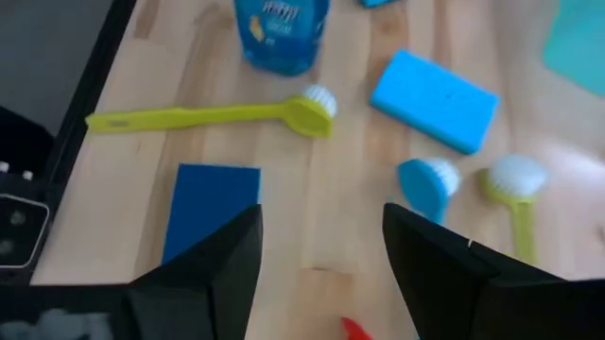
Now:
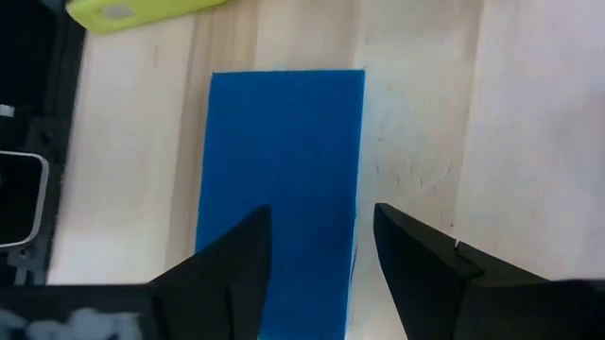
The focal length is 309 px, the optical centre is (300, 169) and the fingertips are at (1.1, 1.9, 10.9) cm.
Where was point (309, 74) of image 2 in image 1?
[233, 168]
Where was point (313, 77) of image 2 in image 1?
[235, 170]
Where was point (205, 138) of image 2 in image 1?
[173, 198]
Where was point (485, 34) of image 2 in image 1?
[314, 156]
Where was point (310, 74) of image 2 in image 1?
[233, 168]
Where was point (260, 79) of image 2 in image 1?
[207, 169]
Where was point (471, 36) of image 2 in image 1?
[308, 156]
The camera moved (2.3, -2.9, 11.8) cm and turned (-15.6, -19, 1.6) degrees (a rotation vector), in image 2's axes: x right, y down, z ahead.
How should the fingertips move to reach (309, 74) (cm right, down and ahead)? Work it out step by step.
Match in image 1: (233, 168)
Lens distortion: small, but the point shifts too little to triangulate reliably
Estimated depth ~ 11.8 cm
Right of the camera = (x - centre x) * depth / focal length = (309 - 300) * 11.8 / 309 = 0.3 cm
Down from the camera = (y - centre y) * depth / focal length = (74 - 169) * 11.8 / 309 = -3.6 cm
Offset = (right, down, depth) - fingertips = (0.3, -3.6, 11.8) - (1.1, 1.9, 10.9) = (-0.8, -5.5, 0.9) cm
Would closing now pinch that exact spot? no
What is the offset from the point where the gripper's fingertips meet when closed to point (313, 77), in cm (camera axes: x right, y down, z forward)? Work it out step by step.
Match in image 1: (235, 170)
Lens distortion: small, but the point shifts too little to triangulate reliably
Estimated depth ~ 11.8 cm
Right of the camera = (x - centre x) * depth / focal length = (313 - 300) * 11.8 / 309 = 0.5 cm
Down from the camera = (y - centre y) * depth / focal length = (77 - 169) * 11.8 / 309 = -3.5 cm
Offset = (right, down, depth) - fingertips = (0.5, -3.5, 11.8) - (1.1, 1.9, 10.9) = (-0.6, -5.4, 0.9) cm
Would closing now pinch that exact spot? no
